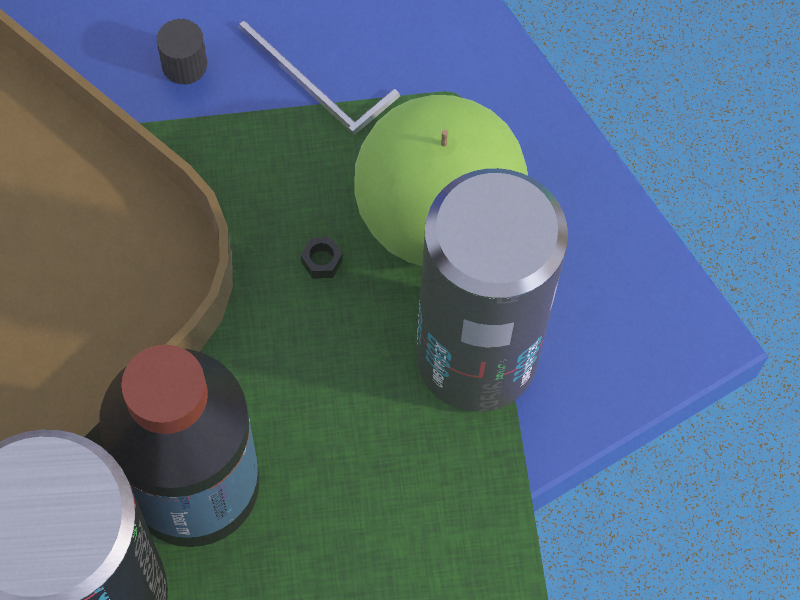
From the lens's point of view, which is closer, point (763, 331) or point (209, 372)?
point (209, 372)

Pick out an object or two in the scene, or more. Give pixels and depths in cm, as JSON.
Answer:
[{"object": "nut", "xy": [317, 247], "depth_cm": 79.6}, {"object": "cap", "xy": [182, 51], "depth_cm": 81.2}]

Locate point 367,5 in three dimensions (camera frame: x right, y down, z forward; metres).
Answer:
(-0.015, -0.140, 0.851)

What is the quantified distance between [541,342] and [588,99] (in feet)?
3.74

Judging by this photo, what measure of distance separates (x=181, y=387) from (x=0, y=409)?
15.2cm

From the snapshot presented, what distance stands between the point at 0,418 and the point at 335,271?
0.16 m

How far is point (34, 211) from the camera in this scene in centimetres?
80.2

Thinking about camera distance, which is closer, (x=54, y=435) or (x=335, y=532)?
(x=54, y=435)

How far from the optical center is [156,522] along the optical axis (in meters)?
0.72

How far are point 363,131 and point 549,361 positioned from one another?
14.0cm

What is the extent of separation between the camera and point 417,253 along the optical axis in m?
0.76

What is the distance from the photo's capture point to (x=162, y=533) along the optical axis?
28.90 inches

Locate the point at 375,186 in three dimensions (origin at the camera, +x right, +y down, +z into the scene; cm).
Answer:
(-1.0, -4.8, 75.1)

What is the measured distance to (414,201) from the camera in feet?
2.44

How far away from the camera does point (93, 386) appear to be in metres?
0.77

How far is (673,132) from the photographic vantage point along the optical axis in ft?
5.99

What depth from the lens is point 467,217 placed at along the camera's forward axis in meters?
0.66
